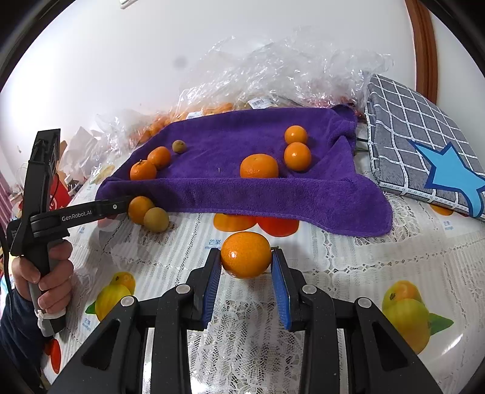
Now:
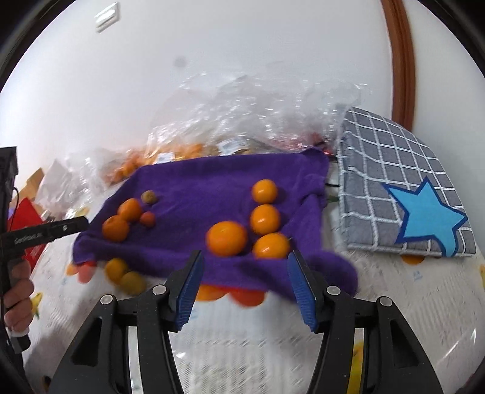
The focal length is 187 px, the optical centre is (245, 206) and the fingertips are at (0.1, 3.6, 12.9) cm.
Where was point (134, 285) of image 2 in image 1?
[158, 222]
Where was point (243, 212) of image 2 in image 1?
[276, 153]
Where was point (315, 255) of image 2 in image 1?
[349, 178]
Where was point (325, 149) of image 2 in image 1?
[353, 107]
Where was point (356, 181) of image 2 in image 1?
[383, 133]
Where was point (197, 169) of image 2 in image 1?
[229, 122]
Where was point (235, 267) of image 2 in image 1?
[270, 187]
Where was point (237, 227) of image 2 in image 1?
[271, 158]
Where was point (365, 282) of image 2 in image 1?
[399, 219]
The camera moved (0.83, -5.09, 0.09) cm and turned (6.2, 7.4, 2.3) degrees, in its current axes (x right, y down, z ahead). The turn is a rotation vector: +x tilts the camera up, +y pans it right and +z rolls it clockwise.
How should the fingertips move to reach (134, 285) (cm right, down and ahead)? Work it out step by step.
In image 1: (158, 222)
Lens distortion: too large to triangulate
Depth by eye ≈ 16.6 cm
Right of the camera ≈ -12.4 cm
Down from the camera ≈ 8.8 cm
Offset = (right, down, depth) - fingertips = (-12.4, 8.8, 16.6) - (0.1, 3.6, 12.9) = (-12.5, 5.2, 3.7) cm
Between the fingers? no
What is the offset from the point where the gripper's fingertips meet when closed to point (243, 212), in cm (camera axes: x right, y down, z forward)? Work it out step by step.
In image 1: (276, 153)
Lens distortion: small
Corrected for the turn = (276, 153) rotated by (-6.2, -7.4, -2.3) degrees = (249, 174)
Parallax in y = 174 - 212 = -38 px
Pixels from centre = 174 - 206 = -32 px
Depth = (focal length * move down - pixels from centre * move ahead) / parallax = (187 * (-5.09) - (-32) * 0.09) / (-38) = (-951.83 - (-2.88)) / (-38) = -948.95 / (-38) = 25.0 cm
Right of the camera = (x - centre x) * depth / focal length = (243 - 245) * 25.0 / 187 = -0.3 cm
Down from the camera = (y - centre y) * depth / focal length = (212 - 206) * 25.0 / 187 = 0.8 cm
Offset = (right, down, depth) - fingertips = (-0.3, 0.8, 25.0) - (0.1, 3.6, 12.9) = (-0.4, -2.8, 12.1) cm
Between the fingers? no
